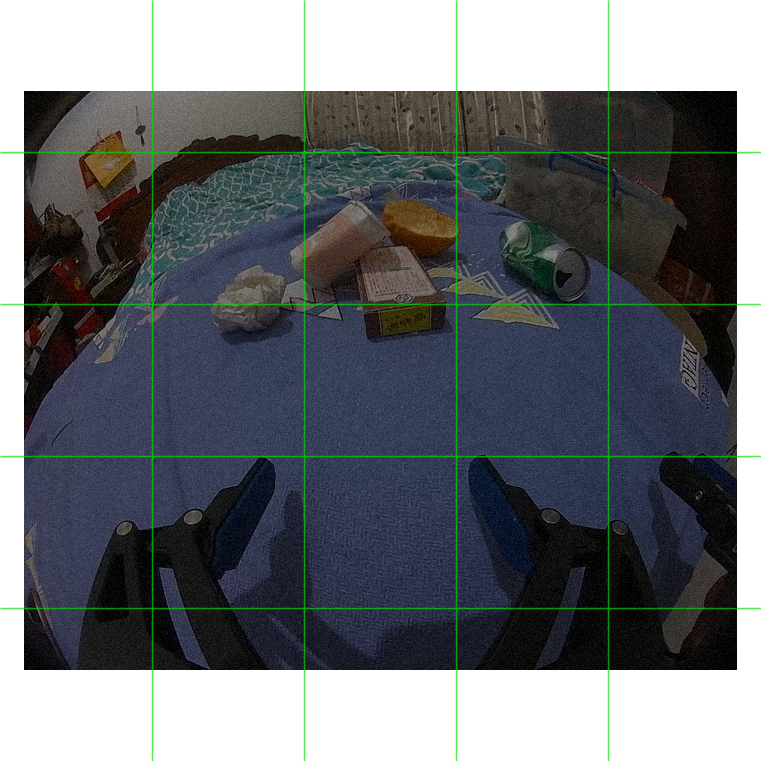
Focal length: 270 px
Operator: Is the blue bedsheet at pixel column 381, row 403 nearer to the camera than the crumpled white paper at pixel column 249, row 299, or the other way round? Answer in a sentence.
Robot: The blue bedsheet is closer.
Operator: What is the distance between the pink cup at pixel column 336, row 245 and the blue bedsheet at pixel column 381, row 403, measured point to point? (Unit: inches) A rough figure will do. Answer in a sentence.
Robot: It comes to 6 in.
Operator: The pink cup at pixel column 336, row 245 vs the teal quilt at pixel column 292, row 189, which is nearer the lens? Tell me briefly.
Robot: Going with the pink cup.
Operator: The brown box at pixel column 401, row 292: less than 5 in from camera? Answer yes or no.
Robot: No
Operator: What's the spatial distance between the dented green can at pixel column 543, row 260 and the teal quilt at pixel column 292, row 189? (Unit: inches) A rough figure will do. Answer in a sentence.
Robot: The distance is about 39 in.
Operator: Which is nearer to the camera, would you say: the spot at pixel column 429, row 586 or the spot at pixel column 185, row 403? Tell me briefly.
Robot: Should be the spot at pixel column 429, row 586.
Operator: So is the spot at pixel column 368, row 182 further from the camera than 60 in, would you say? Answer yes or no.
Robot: No
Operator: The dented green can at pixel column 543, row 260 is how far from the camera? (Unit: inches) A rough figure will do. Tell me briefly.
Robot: Roughly 8 in.
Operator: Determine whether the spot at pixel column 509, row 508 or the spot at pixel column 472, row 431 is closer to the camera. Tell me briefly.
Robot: Should be the spot at pixel column 509, row 508.
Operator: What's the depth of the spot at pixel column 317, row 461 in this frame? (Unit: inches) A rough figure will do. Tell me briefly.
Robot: About 5 in.
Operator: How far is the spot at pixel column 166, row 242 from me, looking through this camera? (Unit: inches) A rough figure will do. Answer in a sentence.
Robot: The camera is 28 in from the spot at pixel column 166, row 242.
